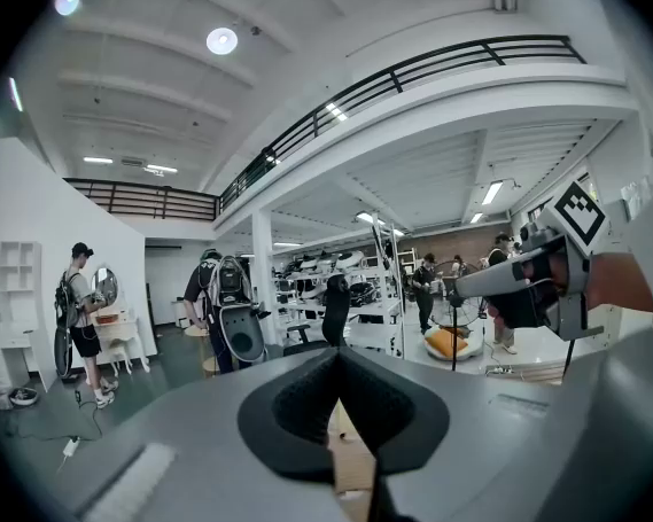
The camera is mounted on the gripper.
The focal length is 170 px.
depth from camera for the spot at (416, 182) The depth is 2.761 meters.
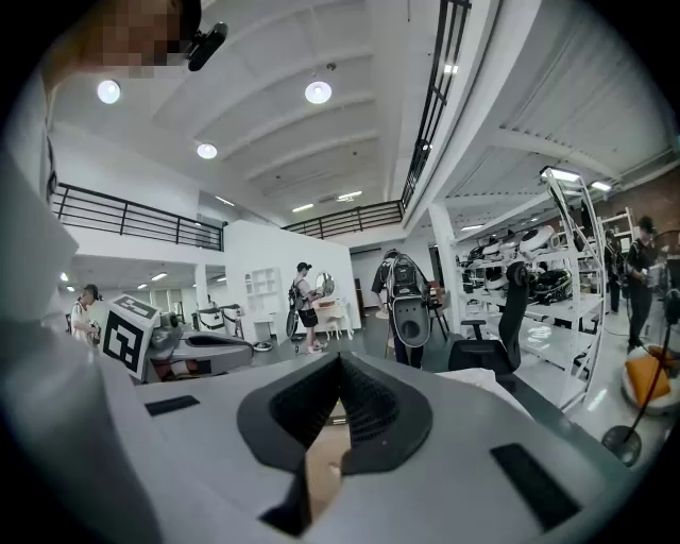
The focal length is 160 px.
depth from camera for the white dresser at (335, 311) The depth is 3.302 meters.
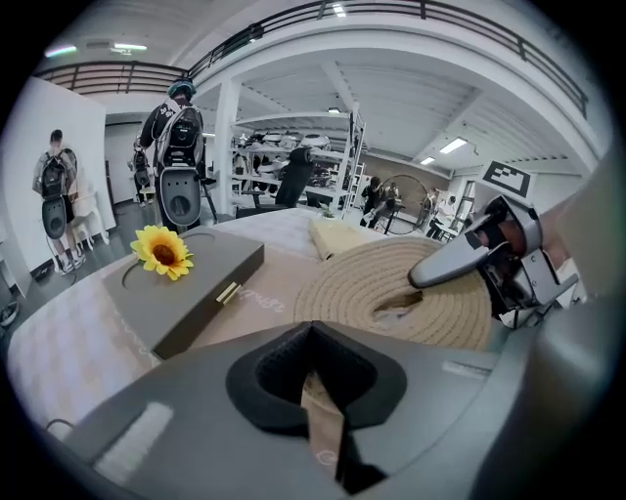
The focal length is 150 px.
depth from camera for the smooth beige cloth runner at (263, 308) The depth is 0.207 meters.
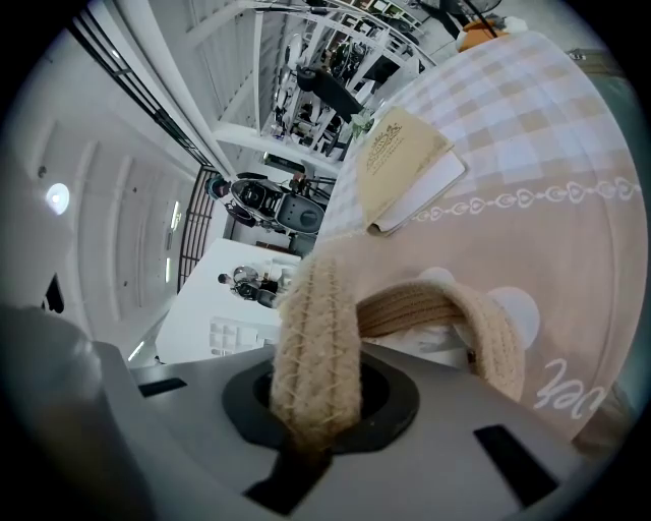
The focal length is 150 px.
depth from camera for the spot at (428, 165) The depth is 0.130 meters.
